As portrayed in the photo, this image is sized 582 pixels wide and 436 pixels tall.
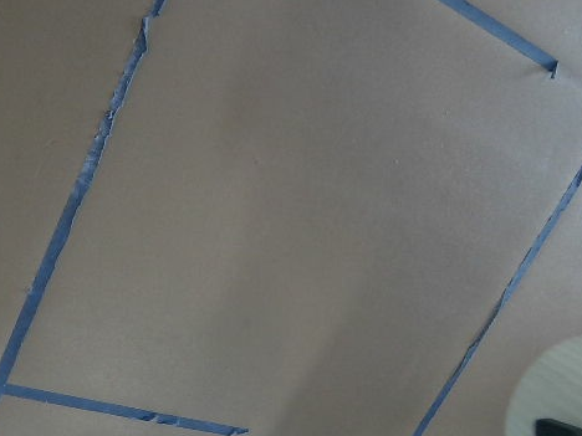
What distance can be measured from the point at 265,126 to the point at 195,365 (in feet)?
0.669

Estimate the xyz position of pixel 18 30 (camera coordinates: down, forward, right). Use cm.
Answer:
(-11.2, 33.5, -16.3)

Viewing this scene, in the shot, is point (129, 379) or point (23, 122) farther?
point (129, 379)

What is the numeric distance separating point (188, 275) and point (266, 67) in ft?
0.539

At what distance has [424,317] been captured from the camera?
532mm

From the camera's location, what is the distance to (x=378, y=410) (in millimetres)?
560

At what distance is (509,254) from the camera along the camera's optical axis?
53.6cm

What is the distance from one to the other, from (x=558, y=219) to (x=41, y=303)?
1.464ft

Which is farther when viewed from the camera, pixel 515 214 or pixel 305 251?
pixel 515 214

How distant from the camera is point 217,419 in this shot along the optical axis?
0.499 meters

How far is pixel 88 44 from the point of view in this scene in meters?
0.351

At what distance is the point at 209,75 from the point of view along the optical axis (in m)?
0.383

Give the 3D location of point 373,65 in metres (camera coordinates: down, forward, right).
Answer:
(-0.111, 0.420, 0.060)

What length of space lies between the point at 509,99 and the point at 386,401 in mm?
296

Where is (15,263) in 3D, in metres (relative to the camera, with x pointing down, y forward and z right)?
(0.032, 0.389, -0.189)

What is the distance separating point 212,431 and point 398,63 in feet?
1.120

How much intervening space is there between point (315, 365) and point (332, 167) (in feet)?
0.600

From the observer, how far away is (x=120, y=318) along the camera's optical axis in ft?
1.414

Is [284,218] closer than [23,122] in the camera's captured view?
No

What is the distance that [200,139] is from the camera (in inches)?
15.69

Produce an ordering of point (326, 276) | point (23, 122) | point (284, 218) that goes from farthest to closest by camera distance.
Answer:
point (326, 276), point (284, 218), point (23, 122)

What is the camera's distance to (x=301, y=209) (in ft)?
1.465

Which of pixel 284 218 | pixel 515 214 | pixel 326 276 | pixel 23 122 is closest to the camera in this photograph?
pixel 23 122
